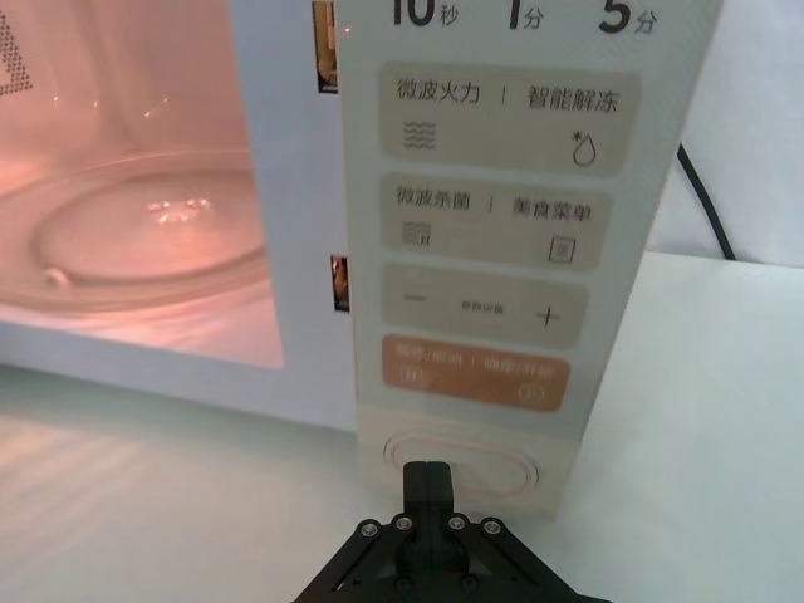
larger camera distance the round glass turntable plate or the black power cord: The black power cord
